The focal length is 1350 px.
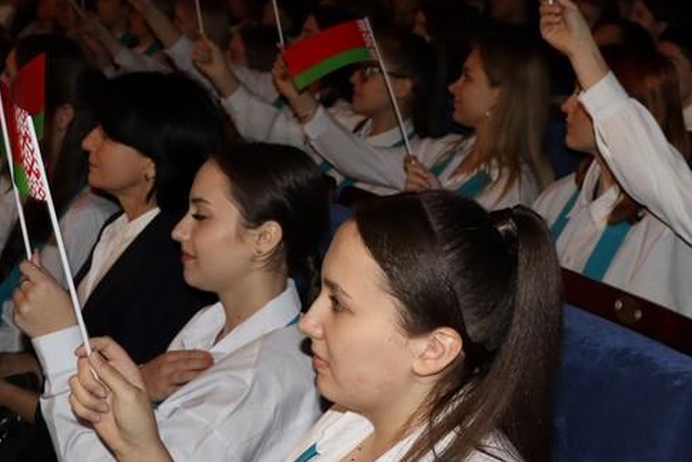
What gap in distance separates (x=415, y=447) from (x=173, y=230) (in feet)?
3.69

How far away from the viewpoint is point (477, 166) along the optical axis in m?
3.69

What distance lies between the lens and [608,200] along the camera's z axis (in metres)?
3.04

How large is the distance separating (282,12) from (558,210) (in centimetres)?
351

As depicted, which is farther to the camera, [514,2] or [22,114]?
[514,2]

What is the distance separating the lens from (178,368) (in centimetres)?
224

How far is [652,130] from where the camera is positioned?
269 cm

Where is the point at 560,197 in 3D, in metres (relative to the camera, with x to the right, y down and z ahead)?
(0.53, -0.08, 3.34)

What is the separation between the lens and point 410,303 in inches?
57.4

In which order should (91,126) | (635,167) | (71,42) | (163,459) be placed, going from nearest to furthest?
1. (163,459)
2. (635,167)
3. (91,126)
4. (71,42)

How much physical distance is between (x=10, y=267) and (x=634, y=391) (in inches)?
84.8

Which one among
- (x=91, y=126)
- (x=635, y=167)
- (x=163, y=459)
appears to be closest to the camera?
(x=163, y=459)

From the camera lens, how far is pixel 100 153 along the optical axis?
110 inches

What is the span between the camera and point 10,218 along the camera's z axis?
3601mm

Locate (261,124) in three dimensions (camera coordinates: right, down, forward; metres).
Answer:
(-0.27, -0.35, 4.50)

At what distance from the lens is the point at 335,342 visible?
1.49m

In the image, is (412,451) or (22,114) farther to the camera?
(22,114)

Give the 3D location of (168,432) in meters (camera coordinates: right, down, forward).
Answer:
(-0.26, 0.30, 2.03)

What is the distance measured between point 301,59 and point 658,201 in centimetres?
138

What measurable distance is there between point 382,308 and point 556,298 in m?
0.19

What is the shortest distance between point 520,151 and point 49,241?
1247 millimetres

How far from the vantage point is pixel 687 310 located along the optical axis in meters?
2.88

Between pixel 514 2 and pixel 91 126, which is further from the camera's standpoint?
pixel 514 2
